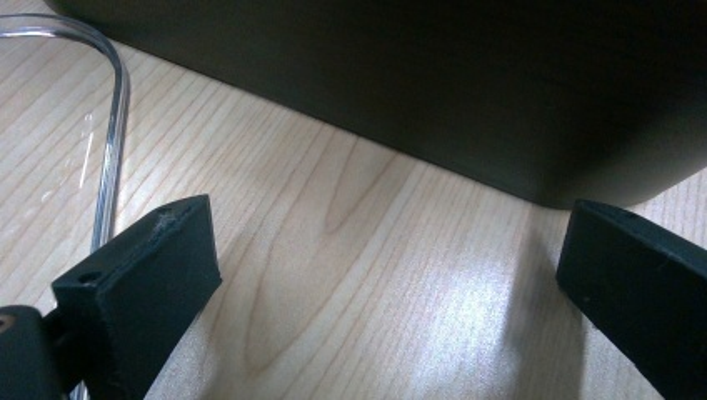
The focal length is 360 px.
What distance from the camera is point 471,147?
0.310 ft

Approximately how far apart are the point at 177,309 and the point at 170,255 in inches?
0.45

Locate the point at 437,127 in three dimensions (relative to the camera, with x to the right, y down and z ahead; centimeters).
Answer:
(2.2, -1.9, 9.4)

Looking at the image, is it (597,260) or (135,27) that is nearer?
(597,260)

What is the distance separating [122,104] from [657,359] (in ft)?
0.505

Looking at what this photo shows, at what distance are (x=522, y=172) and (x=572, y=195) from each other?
0.015 m

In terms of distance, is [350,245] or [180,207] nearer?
[180,207]

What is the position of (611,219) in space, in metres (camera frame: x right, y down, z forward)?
(0.051, 0.004, 0.071)

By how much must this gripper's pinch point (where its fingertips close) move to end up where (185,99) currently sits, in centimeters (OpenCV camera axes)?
(-6.6, -4.1, 0.7)

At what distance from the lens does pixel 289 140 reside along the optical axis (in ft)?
0.372

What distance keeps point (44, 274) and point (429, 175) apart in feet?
0.357

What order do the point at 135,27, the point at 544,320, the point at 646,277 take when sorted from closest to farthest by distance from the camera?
the point at 646,277 → the point at 544,320 → the point at 135,27

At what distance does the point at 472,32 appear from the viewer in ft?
0.220

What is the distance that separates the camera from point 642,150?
0.074m

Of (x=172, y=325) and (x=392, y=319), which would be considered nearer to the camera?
(x=172, y=325)

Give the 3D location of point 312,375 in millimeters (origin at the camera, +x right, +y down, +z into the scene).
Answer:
(-10, 42, 86)

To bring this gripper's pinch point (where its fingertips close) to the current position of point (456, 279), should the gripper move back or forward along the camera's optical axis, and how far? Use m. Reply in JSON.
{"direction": "back", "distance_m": 0.018}

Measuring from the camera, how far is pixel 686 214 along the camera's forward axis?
103 millimetres

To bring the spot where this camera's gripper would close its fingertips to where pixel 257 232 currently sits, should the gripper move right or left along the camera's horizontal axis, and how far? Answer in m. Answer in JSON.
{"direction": "left", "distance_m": 0.036}

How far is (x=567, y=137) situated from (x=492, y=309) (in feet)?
0.148

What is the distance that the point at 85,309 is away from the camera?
0.175ft

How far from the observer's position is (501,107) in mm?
79

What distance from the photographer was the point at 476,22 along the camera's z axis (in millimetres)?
65

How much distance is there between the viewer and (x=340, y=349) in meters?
0.088

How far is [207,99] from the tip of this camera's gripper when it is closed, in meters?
0.072

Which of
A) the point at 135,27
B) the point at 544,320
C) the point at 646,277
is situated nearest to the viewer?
the point at 646,277

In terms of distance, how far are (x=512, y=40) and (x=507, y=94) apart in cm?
1.3
